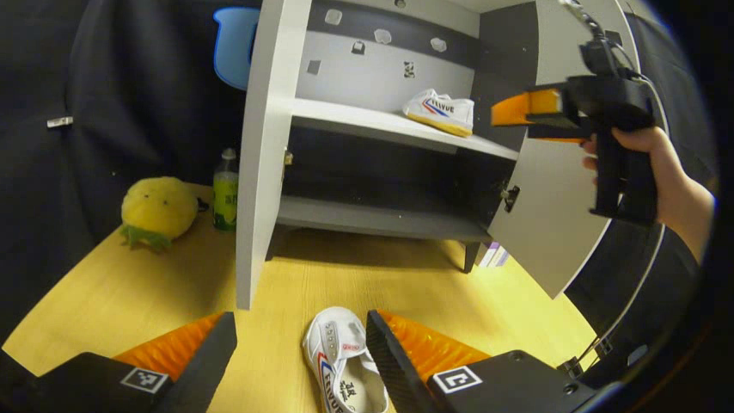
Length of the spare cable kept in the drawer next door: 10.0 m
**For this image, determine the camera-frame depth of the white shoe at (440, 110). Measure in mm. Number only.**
486

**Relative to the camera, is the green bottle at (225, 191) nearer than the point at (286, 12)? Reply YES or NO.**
NO.

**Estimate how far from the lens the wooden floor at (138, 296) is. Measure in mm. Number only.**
307

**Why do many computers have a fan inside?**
The fan moves air over hot parts such as the processor to keep them from overheating.

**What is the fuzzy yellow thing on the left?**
A plush toy

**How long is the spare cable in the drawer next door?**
10.0 m

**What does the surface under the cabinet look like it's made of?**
Light-coloured wood

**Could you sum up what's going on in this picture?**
A gripper with orange-padded fingers is near a shoe in front of an open cabinet holding another shoe, while a hand at the right holds a second gripper device.

